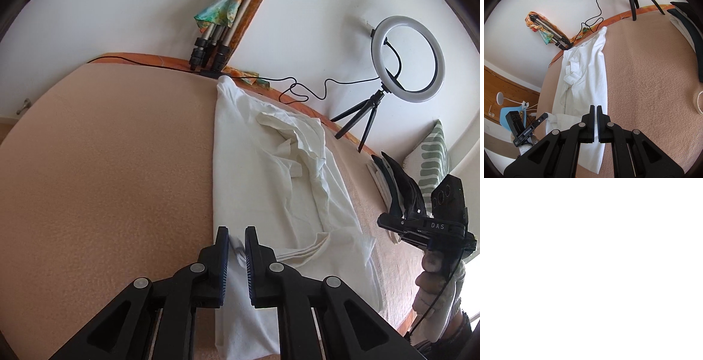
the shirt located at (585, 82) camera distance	0.21 meters
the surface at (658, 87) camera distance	0.11 meters
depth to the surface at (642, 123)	0.11 meters
